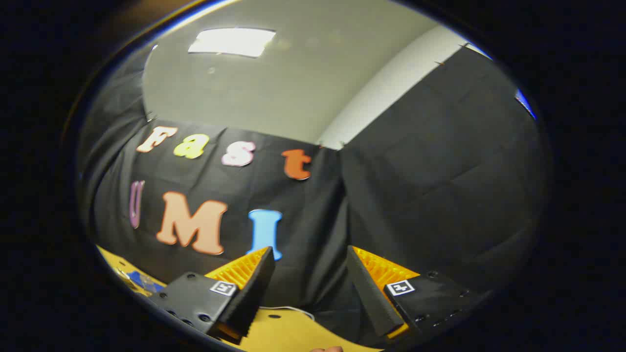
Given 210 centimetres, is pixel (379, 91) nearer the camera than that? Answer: yes
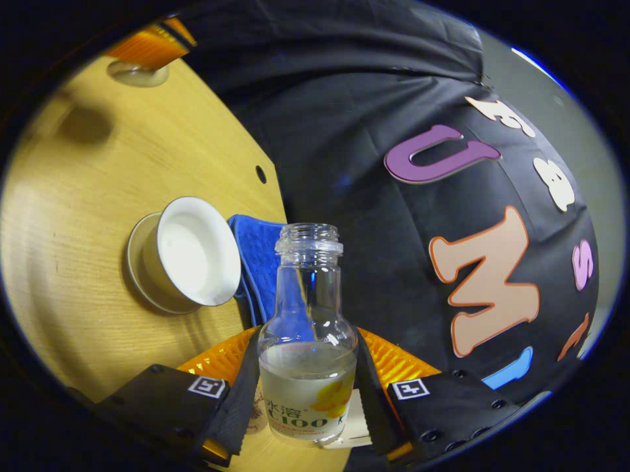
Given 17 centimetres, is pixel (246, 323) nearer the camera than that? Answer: no
